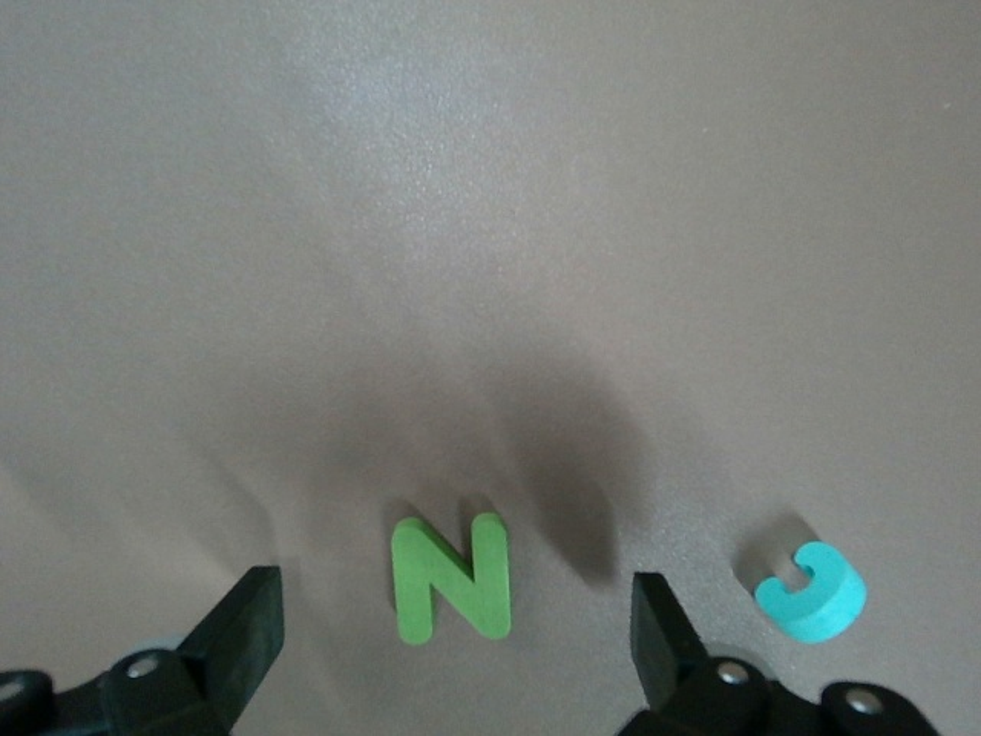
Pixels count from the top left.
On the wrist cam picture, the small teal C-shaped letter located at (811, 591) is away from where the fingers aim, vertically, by 1cm up.
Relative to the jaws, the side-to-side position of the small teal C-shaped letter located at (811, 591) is 9cm to the right.
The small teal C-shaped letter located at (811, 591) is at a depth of 15cm.
